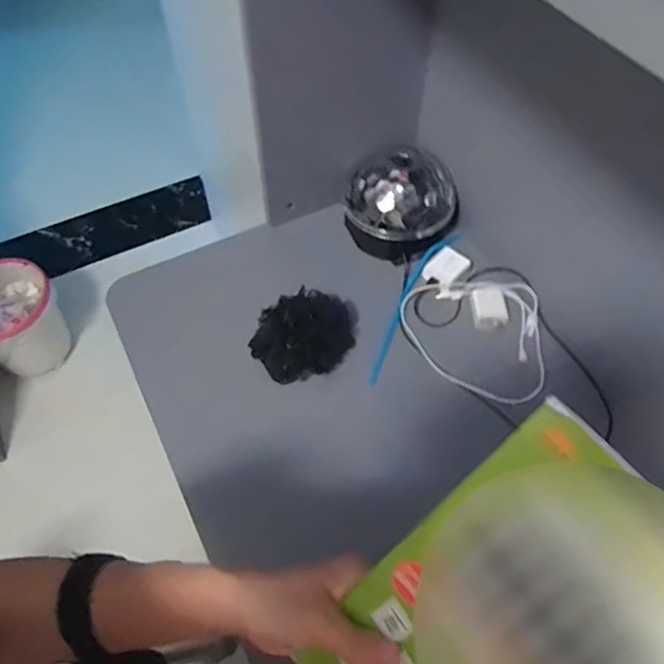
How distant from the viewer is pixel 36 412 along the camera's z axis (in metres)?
1.519

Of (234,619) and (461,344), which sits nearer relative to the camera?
(234,619)

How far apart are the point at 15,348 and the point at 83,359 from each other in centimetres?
17.1

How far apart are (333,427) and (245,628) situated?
373 mm

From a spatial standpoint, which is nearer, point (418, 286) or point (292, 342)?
point (292, 342)

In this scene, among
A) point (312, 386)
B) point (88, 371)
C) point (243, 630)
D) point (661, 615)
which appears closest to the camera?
point (661, 615)

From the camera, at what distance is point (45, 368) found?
1.546 metres

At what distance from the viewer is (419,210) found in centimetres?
76.2

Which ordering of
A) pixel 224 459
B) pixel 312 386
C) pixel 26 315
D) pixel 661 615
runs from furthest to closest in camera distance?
1. pixel 26 315
2. pixel 312 386
3. pixel 224 459
4. pixel 661 615

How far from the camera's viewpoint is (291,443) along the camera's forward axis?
0.690 m

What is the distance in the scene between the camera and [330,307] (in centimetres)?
71.8

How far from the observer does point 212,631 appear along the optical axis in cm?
34.6

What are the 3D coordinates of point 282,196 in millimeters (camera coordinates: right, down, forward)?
(-75, -206, 852)

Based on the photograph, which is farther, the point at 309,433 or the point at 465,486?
the point at 309,433

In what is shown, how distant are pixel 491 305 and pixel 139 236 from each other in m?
1.370

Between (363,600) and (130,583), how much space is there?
0.151m

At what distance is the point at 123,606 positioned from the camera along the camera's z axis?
0.353 m

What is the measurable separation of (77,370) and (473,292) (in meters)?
1.207

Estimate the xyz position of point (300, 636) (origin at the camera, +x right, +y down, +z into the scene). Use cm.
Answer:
(-1.9, 18.2, 33.6)

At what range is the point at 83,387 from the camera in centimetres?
157.1

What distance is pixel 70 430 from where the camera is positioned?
60.91 inches

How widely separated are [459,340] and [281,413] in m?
0.258

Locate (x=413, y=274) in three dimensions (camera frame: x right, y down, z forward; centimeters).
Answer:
(11.8, -8.3, 81.0)
